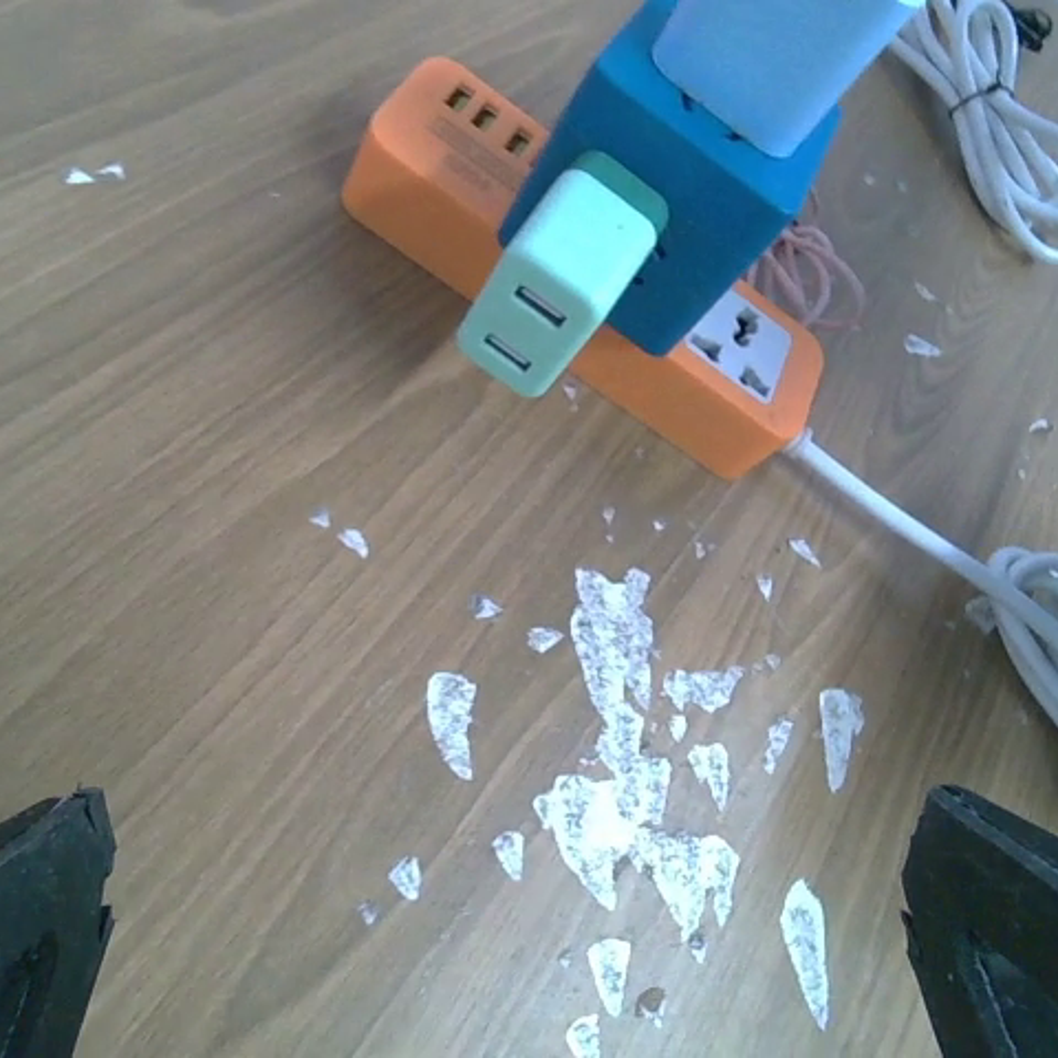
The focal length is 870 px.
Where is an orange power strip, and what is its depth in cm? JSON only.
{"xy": [441, 166], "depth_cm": 24.6}
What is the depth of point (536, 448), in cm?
26.2
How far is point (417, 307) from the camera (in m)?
0.263
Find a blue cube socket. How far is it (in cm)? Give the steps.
Location: (730, 192)
Edge pixels: (564, 113), (766, 246)
Apparent span = √((766 - 564)² + (246 - 113)²) = 242 px
True span ≈ 5.7 cm
Distance = focal length · true span / apparent span = 870 · 5.7 / 242 = 20.5 cm
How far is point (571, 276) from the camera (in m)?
0.183
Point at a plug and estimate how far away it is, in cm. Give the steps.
Location: (594, 230)
Edge pixels: (492, 375), (631, 174)
Apparent span = √((631 - 492)² + (375 - 174)²) = 244 px
True span ≈ 5.7 cm
Distance = focal length · true span / apparent span = 870 · 5.7 / 244 = 20.3 cm
